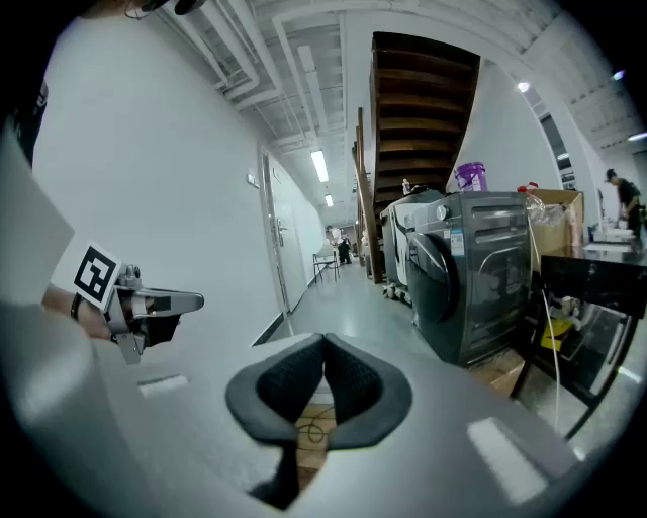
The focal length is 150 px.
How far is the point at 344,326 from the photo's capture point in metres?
1.321

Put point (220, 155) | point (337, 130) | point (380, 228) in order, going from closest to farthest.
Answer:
point (220, 155) → point (337, 130) → point (380, 228)

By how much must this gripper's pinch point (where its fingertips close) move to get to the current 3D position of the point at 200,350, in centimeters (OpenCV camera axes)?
(-62.9, 42.5, 48.9)

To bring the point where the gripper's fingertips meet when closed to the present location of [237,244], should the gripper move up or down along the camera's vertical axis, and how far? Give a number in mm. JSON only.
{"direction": "up", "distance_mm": 161}

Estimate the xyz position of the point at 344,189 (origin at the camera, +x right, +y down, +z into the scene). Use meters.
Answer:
(0.595, -1.956, 4.100)

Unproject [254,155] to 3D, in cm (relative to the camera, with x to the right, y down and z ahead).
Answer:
(-74.1, -111.0, 137.8)

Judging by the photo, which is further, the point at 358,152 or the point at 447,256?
the point at 358,152

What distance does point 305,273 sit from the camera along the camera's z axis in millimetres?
2696

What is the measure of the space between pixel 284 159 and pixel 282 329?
8.489 ft

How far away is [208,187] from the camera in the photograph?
2.609 feet

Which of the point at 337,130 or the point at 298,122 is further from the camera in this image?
the point at 337,130

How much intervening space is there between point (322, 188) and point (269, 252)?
10.365 feet

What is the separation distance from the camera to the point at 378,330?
114.0 centimetres

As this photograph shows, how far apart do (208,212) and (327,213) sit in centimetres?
379.2

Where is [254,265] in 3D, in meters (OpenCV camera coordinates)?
(-0.598, 0.061, 1.257)

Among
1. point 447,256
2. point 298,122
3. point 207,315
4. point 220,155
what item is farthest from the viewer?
point 298,122

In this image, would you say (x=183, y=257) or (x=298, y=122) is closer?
(x=183, y=257)

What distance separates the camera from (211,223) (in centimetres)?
82.4

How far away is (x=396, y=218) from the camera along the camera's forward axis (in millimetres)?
1342

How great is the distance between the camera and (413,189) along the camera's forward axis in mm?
1197

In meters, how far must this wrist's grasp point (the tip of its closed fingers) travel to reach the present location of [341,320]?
1.455

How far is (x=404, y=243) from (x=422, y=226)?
559mm

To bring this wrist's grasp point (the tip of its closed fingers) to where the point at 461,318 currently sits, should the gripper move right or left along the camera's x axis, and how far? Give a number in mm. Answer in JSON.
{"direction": "right", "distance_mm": 583}

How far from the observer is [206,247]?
77.3cm

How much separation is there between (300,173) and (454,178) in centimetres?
299.1

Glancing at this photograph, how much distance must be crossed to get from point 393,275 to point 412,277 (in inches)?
27.23

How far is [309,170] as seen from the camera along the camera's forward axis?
3177 millimetres
